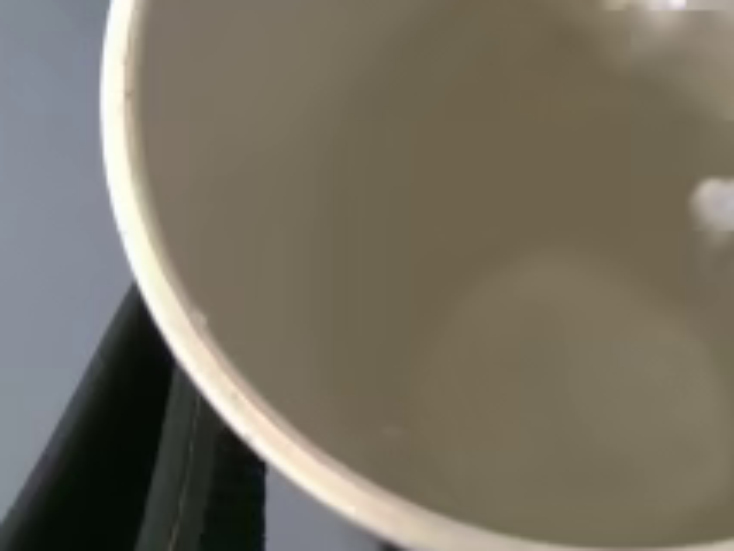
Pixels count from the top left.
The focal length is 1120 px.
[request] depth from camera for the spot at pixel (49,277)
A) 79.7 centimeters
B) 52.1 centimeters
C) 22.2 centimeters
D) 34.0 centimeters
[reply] D
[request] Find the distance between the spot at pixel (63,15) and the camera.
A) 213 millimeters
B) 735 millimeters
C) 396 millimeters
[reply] C
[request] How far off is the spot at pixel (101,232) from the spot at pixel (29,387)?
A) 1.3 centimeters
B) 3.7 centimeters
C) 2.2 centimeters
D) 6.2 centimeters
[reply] D
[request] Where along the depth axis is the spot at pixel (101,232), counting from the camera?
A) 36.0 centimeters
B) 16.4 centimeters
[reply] A
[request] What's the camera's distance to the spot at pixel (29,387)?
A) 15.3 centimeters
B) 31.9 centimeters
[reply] B
